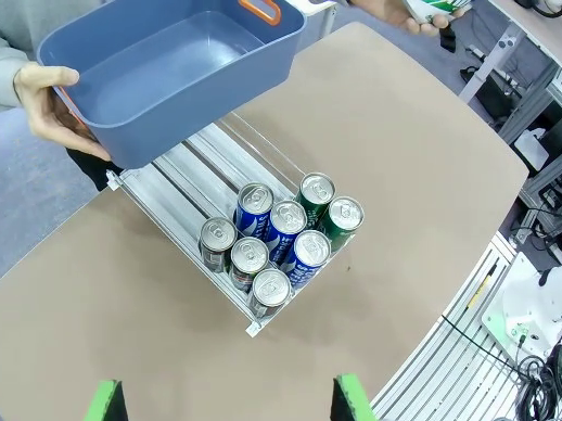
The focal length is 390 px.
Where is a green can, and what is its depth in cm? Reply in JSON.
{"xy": [344, 216], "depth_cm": 53.3}
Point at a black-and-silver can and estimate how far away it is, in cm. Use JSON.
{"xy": [219, 233], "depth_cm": 53.9}
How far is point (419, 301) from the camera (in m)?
0.647
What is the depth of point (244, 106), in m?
0.749
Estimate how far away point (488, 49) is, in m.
2.077
